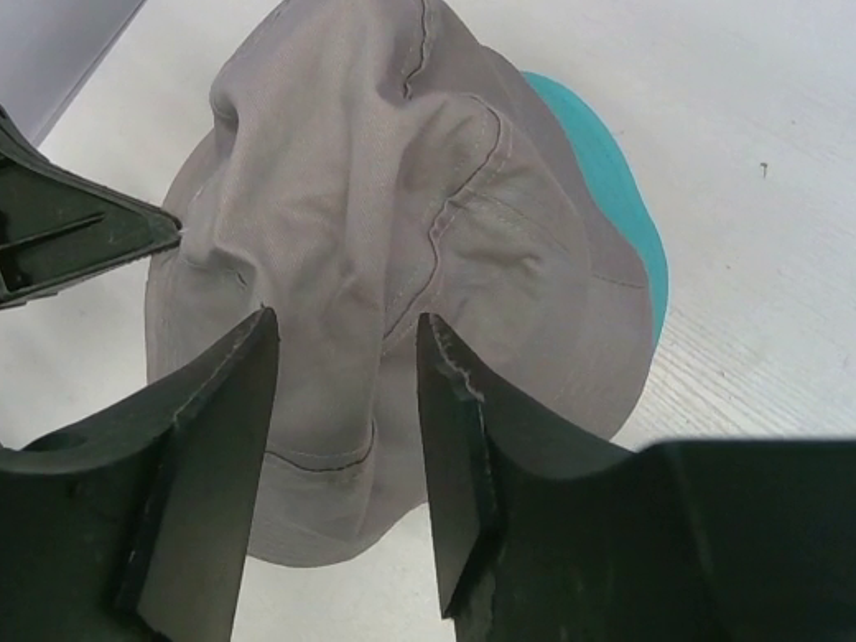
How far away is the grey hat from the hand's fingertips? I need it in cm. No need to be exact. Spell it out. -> Five centimetres.
